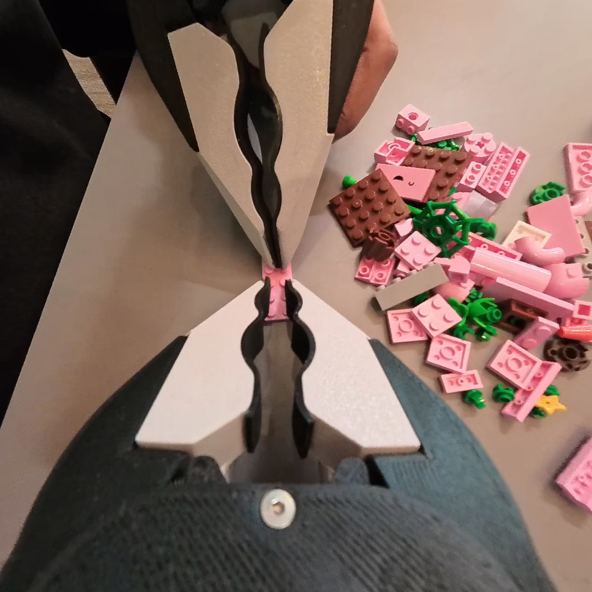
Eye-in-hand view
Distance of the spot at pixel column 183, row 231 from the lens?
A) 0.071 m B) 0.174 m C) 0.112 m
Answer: B
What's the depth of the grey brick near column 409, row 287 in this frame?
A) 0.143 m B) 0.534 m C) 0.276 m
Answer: A
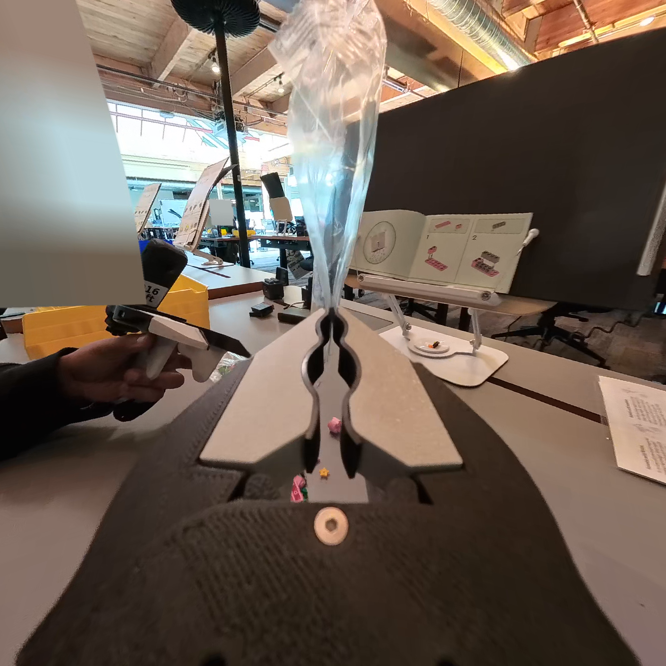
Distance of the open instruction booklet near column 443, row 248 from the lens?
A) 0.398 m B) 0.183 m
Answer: A
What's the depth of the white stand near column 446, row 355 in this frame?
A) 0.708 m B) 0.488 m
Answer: B
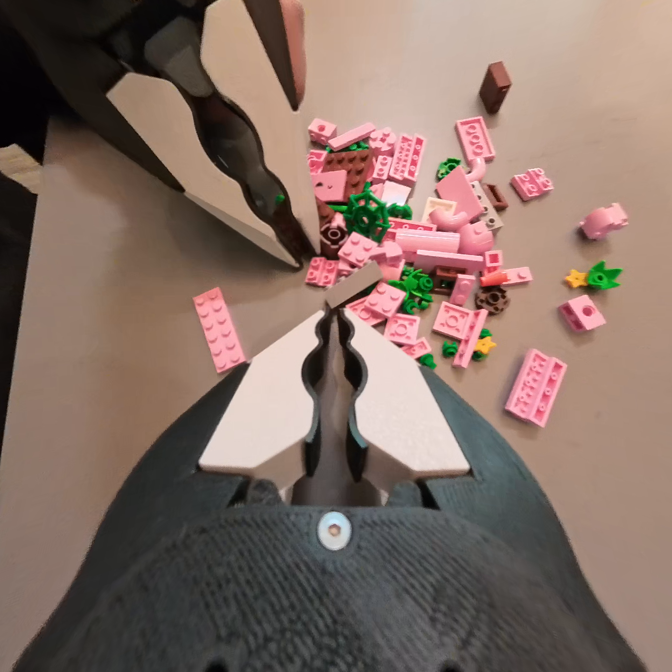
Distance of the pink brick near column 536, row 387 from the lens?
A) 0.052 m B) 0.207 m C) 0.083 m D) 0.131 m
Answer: D
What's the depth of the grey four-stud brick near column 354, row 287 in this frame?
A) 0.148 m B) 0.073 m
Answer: A
